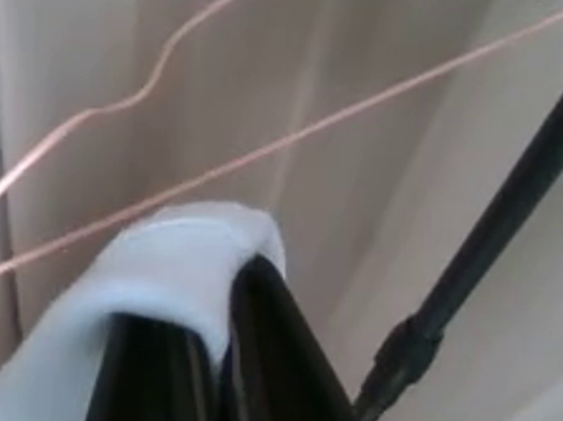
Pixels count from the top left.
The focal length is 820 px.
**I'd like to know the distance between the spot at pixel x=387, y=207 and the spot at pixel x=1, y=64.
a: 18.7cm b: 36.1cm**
b: 36.1cm

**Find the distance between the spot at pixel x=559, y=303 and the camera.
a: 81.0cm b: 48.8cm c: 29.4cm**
a: 81.0cm

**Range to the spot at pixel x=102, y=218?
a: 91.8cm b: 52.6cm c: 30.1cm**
a: 91.8cm

